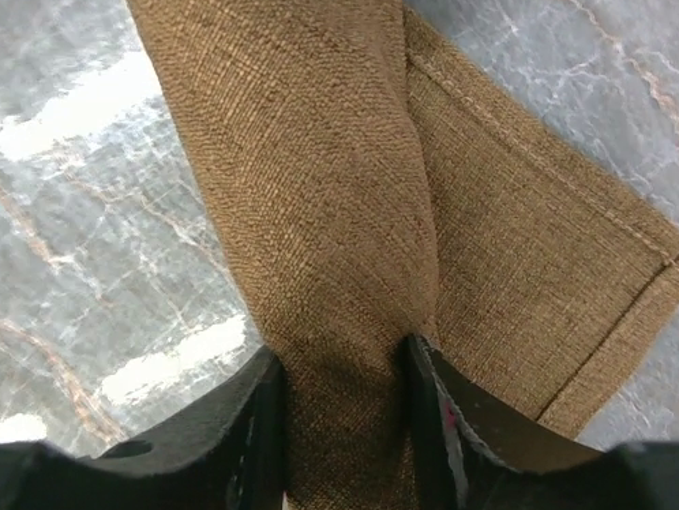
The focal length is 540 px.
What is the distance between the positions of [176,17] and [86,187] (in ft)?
0.184

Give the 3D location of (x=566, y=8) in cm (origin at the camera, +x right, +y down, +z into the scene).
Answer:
(6.0, -6.4, 13.9)

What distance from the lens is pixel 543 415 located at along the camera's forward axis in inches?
6.23

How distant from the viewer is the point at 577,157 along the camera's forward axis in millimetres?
144

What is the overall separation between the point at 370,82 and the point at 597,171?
0.071 metres

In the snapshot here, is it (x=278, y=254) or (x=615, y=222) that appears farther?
(x=615, y=222)

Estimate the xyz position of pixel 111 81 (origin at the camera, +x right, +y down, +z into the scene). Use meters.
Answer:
(-0.059, -0.045, 0.140)

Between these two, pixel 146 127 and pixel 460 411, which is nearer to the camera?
pixel 460 411

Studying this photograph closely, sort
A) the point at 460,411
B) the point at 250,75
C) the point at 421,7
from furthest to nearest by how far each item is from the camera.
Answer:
the point at 421,7
the point at 250,75
the point at 460,411

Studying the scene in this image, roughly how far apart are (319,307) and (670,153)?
4.30 inches

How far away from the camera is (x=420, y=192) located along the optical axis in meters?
0.128

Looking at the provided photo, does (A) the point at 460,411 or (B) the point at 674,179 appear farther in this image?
(B) the point at 674,179

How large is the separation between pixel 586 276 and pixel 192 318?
0.374ft

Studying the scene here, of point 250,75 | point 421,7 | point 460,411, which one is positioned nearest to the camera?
point 460,411

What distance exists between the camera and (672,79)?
0.143 metres

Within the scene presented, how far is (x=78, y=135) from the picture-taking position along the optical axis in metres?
0.142

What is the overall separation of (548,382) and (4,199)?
0.162m

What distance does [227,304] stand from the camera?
0.153 meters

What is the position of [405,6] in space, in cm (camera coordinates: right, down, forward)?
(1.7, -6.3, 13.6)

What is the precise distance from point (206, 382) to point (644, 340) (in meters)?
0.132

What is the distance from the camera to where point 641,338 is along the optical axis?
156mm

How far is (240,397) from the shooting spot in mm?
98

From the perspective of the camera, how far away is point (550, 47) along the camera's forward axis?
14.1cm
